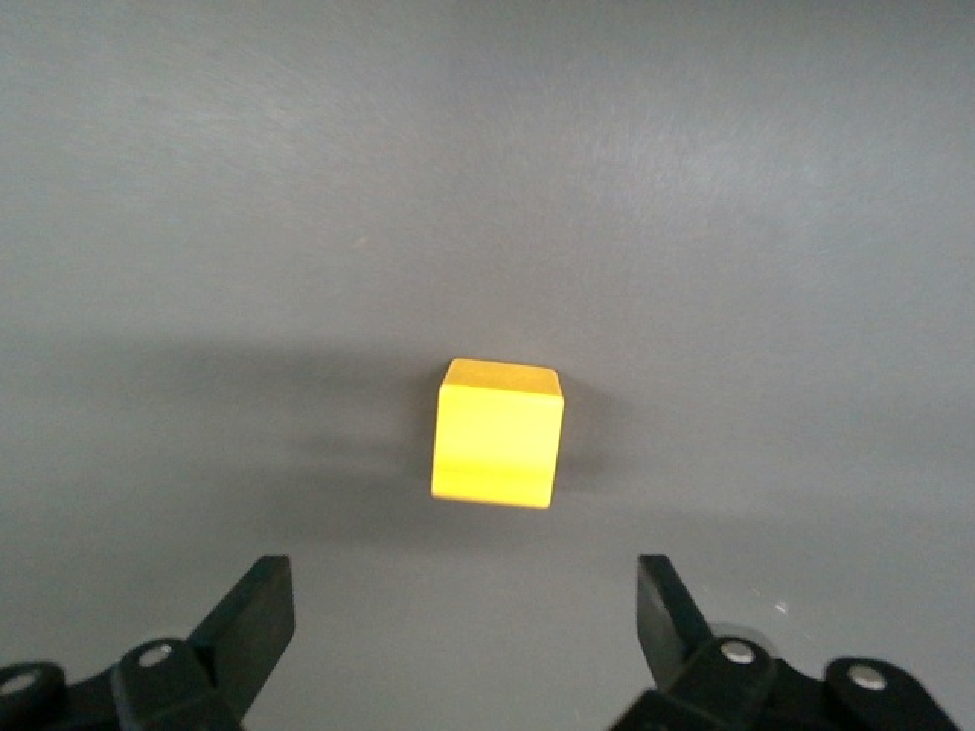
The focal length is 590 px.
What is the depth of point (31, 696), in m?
0.093
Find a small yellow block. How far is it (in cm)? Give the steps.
Pixel: (498, 410)
Opposite edges: (491, 501), (504, 365)
Span in the image = √((504 - 491)² + (501 - 365)²) = 137 px
Real span ≈ 6.0 cm
Depth = focal length · real span / span in the image = 590 · 6.0 / 137 = 25.8 cm
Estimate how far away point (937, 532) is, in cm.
29.8
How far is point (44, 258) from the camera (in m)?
0.274
